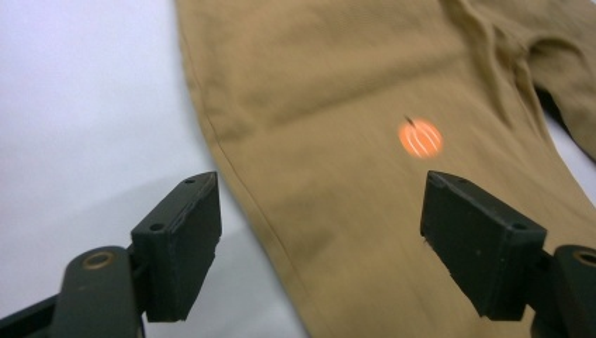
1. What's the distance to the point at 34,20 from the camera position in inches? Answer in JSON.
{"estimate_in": 6.1}
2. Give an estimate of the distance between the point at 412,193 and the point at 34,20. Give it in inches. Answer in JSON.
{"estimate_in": 8.3}
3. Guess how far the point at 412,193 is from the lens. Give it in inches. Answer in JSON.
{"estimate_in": 6.0}
